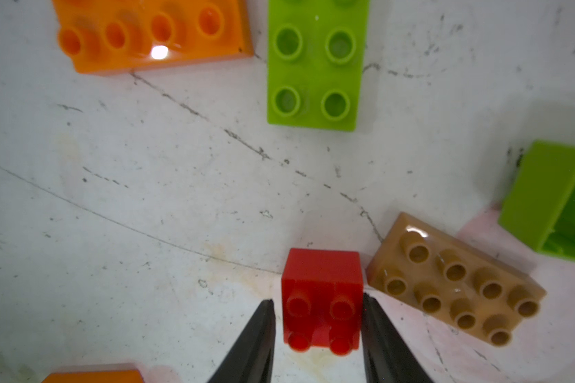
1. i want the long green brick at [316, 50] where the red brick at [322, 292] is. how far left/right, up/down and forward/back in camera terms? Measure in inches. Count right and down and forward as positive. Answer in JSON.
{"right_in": 0, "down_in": 3, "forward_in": 1}
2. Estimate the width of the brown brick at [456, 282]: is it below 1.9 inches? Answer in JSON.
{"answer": true}
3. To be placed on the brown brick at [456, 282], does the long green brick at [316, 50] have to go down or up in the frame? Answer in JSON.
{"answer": "down"}
